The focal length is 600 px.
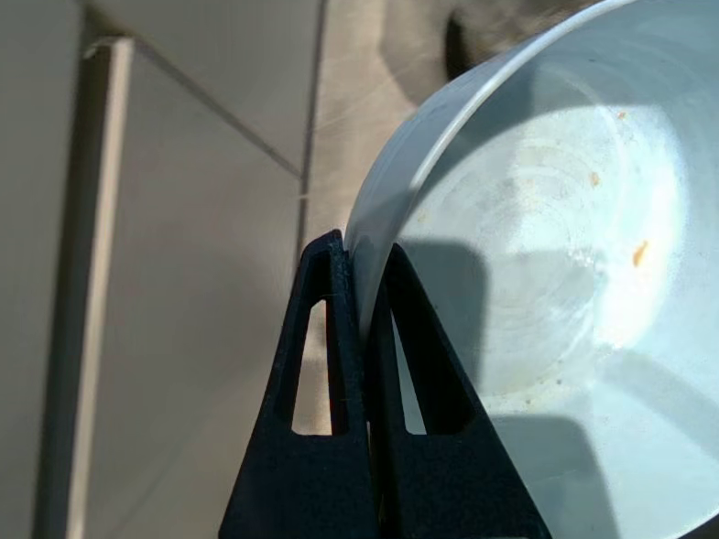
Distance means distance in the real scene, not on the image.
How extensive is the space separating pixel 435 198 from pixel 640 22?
0.210 feet

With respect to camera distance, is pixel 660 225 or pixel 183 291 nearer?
pixel 660 225

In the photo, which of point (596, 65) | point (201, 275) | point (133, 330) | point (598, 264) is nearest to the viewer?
point (596, 65)

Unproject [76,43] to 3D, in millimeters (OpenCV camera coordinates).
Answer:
(-118, -94, 240)

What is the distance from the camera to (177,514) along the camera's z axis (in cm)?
37.4

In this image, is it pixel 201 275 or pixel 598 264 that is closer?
pixel 598 264

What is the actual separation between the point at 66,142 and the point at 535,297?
192mm

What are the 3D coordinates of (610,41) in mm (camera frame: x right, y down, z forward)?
(60, -55, 152)

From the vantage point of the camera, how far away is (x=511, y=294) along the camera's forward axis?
19.7 cm

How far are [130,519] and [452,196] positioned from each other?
252mm

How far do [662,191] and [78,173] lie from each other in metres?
0.220

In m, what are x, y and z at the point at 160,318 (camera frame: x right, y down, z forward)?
(-0.115, 0.029, 0.334)

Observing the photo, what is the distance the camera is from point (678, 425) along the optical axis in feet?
0.641

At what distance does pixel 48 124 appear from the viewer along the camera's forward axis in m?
0.225

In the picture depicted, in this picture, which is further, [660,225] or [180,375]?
[180,375]

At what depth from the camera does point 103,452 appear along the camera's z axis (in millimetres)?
276

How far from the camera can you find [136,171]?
0.972ft

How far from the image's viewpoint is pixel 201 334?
398 mm

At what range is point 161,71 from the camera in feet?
1.045

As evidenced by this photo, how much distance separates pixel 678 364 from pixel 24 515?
0.796ft

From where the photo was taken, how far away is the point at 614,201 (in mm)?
193

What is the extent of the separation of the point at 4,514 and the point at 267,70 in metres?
0.400

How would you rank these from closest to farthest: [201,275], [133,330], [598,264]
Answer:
[598,264], [133,330], [201,275]
